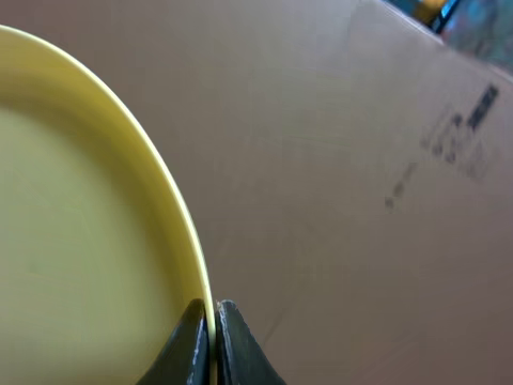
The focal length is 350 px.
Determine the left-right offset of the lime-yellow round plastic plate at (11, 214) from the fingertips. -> 8.2 centimeters left
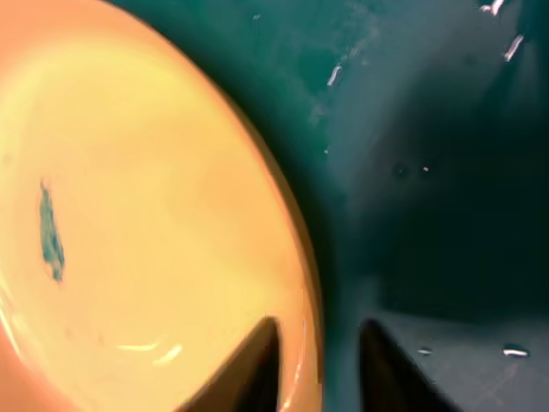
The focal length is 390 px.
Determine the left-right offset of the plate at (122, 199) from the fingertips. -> 6.7 centimeters left
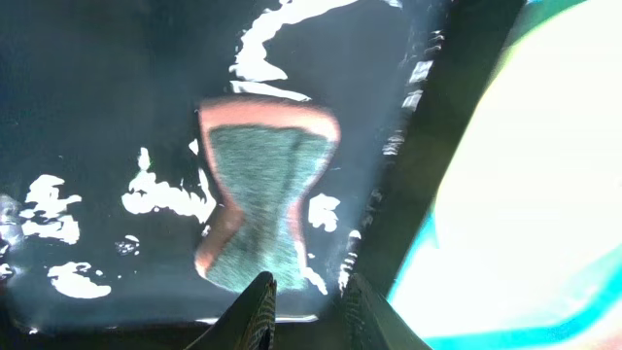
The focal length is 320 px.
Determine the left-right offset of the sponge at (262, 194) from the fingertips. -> 2.0 centimeters left
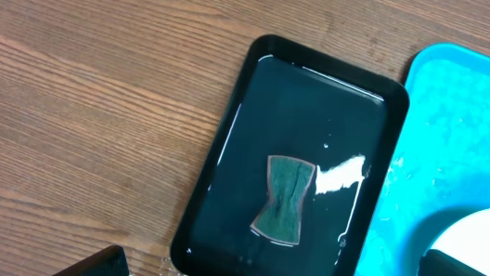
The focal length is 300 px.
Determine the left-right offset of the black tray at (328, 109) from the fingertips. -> 6.4 centimeters right
